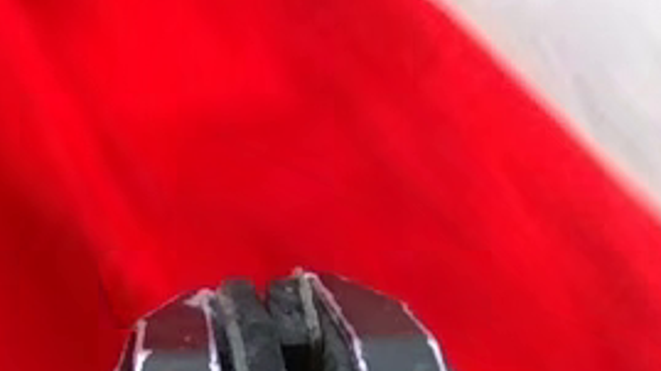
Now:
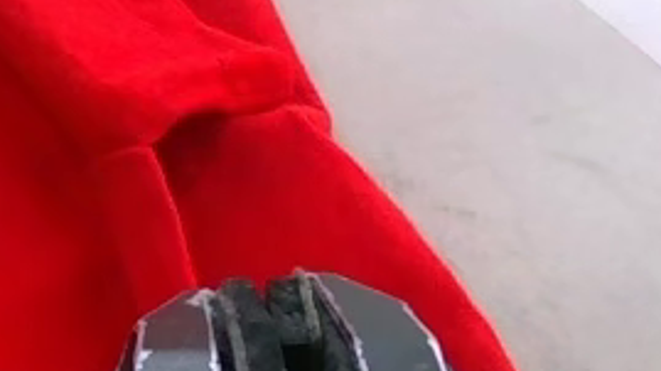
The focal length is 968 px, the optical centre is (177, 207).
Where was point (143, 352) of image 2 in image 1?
on the gripper
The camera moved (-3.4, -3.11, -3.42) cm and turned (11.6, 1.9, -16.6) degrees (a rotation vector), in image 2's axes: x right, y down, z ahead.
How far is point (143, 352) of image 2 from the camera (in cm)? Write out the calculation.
In image 1: it moves with the camera, so can't triangulate
Depth by eye ≈ 7.8 cm
